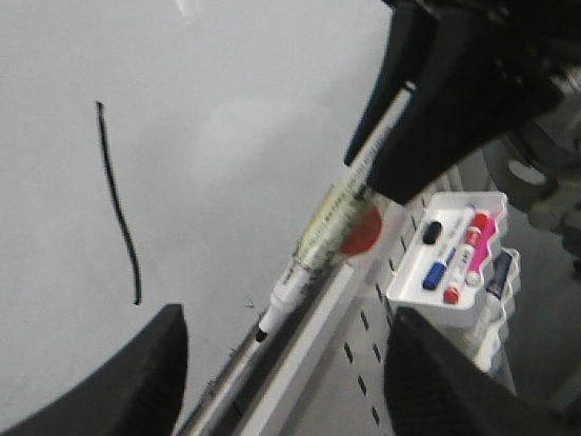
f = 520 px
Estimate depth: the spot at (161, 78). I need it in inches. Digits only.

11.4

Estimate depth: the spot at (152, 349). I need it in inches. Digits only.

3.5

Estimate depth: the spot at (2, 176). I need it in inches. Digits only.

8.5

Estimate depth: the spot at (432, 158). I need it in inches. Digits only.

7.8

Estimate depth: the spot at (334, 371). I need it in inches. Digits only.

17.2

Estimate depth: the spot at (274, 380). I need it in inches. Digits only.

14.4

